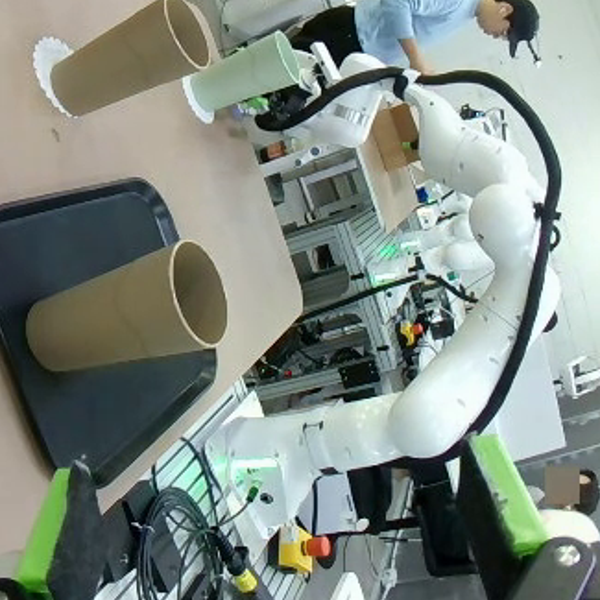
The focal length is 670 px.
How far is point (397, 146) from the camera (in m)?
2.654
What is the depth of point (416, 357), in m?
2.708
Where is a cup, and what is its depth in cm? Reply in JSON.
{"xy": [161, 305], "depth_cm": 48.6}
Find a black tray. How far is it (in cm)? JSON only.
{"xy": [98, 416], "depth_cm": 61.3}
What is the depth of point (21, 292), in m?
0.564
